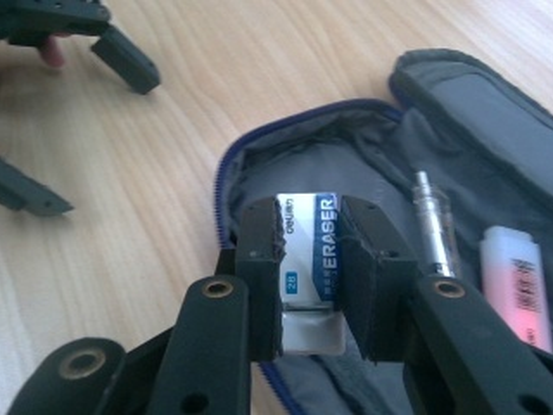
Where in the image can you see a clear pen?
[434, 222]

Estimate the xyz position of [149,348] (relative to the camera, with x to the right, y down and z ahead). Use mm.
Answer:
(-22, 24, 65)

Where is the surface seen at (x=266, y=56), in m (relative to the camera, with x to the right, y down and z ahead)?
(-0.007, -0.109, 0.269)

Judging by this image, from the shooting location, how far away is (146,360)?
0.06 metres

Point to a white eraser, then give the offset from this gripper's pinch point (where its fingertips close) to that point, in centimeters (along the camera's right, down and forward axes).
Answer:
(308, 260), offset (-0.1, 0.7, -2.0)

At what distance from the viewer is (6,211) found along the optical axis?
19.9cm

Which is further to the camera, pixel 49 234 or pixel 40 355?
pixel 49 234

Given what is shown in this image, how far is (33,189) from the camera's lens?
17.5 cm

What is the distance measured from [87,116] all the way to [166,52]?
7.4 centimetres

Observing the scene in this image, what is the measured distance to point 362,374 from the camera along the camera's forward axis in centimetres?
16.1

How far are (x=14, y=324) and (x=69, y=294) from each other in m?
0.03

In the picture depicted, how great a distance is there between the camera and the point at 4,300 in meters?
0.18

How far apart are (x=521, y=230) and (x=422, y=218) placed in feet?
0.16

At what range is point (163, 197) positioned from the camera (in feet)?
0.69

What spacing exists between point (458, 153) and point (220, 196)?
128 millimetres

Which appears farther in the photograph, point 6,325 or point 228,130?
point 228,130

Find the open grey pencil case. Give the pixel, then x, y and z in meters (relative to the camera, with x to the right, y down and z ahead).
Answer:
[514,147], at (0.125, -0.031, 0.196)

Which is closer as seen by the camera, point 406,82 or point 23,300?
point 23,300

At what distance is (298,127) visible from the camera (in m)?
0.20

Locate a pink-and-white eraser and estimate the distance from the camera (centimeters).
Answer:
[515,286], 16.7 centimeters

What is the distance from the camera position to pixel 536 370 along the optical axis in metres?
0.05
